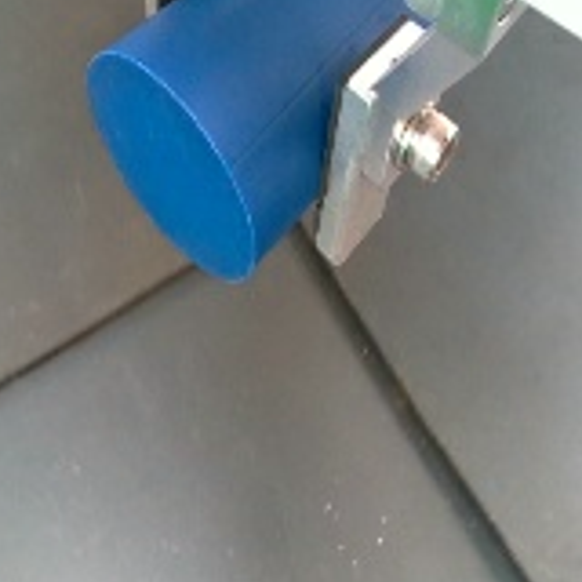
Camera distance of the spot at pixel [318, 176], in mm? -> 132 millimeters
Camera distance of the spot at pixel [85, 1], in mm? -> 242 millimeters
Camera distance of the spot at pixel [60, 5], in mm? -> 237 millimeters
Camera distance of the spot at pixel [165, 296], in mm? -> 290 millimeters
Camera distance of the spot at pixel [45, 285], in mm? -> 254 millimeters
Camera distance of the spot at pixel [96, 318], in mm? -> 269 millimeters
